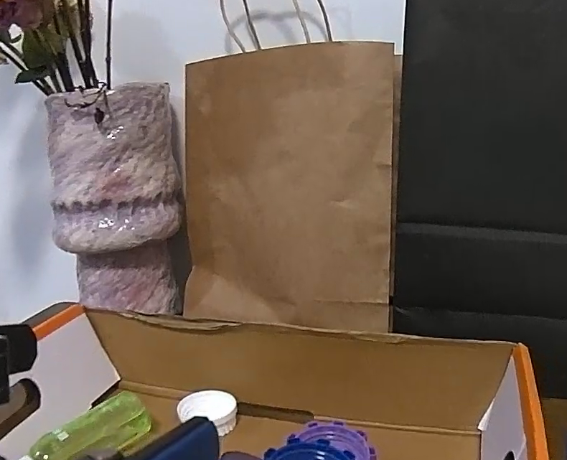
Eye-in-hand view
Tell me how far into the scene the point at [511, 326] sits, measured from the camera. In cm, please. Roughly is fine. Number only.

36

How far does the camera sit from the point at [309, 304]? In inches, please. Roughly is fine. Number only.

18

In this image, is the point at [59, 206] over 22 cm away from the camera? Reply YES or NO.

YES

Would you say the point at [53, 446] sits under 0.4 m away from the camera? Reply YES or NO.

YES

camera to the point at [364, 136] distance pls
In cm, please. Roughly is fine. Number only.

42

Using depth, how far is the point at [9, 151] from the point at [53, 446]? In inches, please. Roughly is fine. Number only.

20

